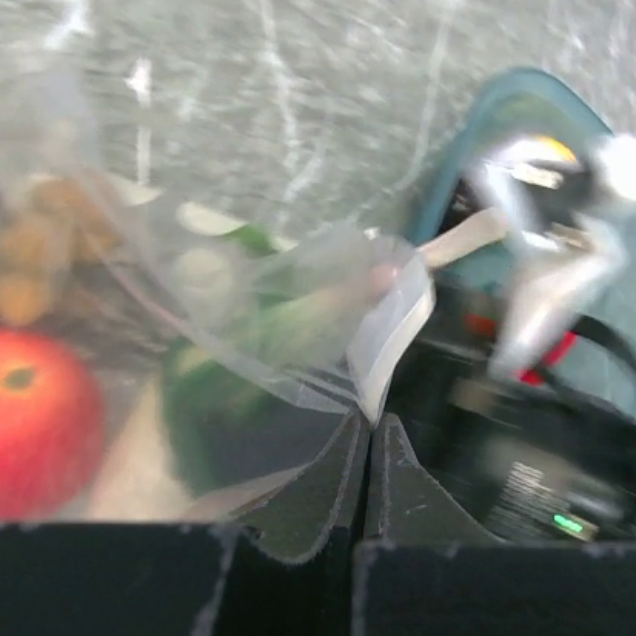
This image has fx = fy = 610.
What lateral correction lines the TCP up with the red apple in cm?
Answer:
Left by 16.0 cm
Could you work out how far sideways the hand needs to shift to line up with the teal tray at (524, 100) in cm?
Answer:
Right by 9.0 cm
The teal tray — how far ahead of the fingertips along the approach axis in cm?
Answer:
~33.6 cm
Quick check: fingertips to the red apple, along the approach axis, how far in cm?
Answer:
~5.9 cm
